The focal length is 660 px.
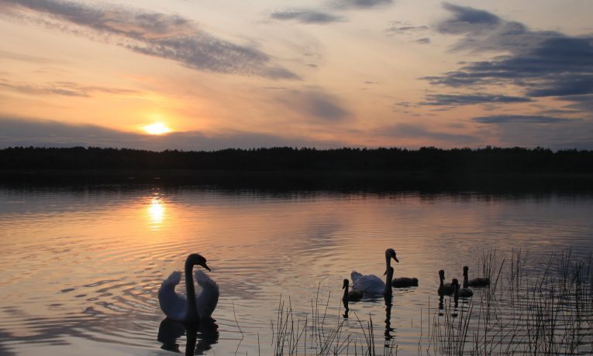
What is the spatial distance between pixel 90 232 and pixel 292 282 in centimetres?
1123

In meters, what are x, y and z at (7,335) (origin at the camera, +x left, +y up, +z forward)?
(4.46, -2.43, 10.16)

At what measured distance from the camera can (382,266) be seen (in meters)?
16.4

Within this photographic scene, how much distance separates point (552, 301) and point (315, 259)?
7080 mm

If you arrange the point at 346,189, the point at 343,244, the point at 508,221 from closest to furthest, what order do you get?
the point at 343,244 → the point at 508,221 → the point at 346,189

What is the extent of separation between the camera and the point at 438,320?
1108cm

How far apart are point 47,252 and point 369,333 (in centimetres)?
1186

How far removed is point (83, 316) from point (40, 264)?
5.70m

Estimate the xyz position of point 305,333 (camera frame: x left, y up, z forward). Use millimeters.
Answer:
(-136, -2280, 9664)

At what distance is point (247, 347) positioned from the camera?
9633 millimetres

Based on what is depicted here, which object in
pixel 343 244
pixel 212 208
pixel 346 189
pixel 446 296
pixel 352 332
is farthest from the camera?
pixel 346 189

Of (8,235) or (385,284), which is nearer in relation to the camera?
(385,284)

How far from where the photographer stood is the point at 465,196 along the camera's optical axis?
42.7 metres

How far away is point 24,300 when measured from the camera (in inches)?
490

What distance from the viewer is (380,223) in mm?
25859

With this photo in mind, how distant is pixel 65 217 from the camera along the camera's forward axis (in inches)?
1089

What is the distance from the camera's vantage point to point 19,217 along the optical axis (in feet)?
89.8

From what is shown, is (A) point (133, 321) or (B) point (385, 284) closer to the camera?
(A) point (133, 321)

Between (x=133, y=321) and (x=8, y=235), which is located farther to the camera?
(x=8, y=235)

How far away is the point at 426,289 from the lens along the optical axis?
44.9 ft

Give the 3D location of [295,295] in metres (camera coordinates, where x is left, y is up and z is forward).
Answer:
(0.02, -2.30, 12.88)

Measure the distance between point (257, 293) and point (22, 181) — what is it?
57248 mm

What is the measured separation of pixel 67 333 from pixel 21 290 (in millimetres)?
3552
